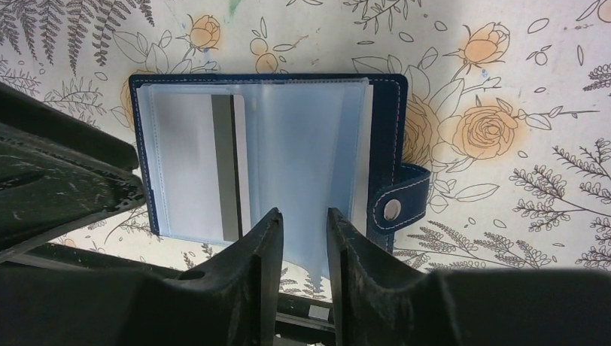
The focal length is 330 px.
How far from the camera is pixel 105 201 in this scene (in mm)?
128

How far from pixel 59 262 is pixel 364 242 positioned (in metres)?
0.270

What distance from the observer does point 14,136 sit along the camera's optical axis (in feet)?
0.352

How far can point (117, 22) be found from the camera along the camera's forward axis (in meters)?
0.187

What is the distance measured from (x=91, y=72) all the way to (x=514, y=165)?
0.803ft

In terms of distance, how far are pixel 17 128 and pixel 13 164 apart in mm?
12

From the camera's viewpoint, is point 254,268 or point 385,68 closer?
point 254,268

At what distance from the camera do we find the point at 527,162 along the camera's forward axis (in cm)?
15.4

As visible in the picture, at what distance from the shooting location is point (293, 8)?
0.531ft

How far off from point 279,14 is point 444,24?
0.259ft

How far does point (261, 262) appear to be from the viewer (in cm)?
8.5

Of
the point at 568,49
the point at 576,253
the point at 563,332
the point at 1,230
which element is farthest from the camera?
the point at 576,253

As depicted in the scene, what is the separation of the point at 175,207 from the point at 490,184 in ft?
0.577

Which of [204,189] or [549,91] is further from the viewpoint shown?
[204,189]

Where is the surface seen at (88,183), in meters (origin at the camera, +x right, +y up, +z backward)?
(-0.083, -0.004, -0.123)

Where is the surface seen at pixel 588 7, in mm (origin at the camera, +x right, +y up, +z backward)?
(116, 68, -133)

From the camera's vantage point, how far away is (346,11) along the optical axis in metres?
0.156

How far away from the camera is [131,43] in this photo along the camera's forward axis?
18.9cm

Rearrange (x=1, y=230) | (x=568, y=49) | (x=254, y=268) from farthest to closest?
(x=568, y=49) → (x=1, y=230) → (x=254, y=268)

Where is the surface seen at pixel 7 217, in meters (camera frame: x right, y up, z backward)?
(-0.104, -0.015, -0.113)

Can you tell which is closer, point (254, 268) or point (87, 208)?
point (254, 268)

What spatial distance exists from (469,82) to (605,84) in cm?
5.4

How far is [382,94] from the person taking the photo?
0.142 metres
